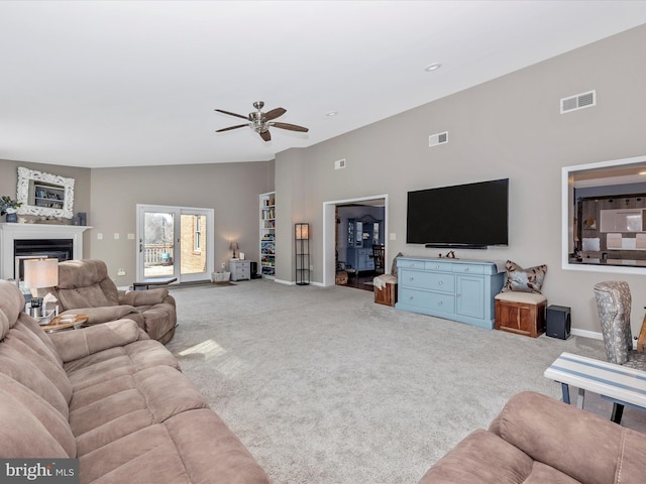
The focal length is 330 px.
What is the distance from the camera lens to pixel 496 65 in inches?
174

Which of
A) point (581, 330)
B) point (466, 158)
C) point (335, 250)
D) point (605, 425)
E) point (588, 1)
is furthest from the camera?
point (335, 250)

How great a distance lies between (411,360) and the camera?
3.33 m

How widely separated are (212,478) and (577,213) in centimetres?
931

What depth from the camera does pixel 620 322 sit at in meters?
2.16

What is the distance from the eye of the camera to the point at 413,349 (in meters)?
3.67

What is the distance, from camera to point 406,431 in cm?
214

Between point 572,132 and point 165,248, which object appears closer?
point 572,132

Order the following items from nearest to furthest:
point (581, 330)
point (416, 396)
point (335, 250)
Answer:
1. point (416, 396)
2. point (581, 330)
3. point (335, 250)

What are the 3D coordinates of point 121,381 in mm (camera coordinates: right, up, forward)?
(-1117, -775, 1833)

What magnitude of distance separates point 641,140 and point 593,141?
431mm

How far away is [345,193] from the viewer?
7293 millimetres

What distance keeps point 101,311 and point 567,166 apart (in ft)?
18.0

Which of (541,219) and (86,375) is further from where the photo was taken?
(541,219)

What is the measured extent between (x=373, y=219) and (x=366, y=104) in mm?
6663

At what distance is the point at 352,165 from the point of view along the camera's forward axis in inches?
281

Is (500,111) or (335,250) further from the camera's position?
(335,250)

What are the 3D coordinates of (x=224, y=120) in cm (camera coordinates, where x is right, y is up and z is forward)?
(-161, 199, 540)

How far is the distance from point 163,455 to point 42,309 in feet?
7.79

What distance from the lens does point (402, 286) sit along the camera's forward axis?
18.4 ft

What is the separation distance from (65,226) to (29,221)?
2.01ft

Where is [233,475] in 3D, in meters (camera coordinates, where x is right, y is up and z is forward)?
(-0.30, -0.78, 1.11)

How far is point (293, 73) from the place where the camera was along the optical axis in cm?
405
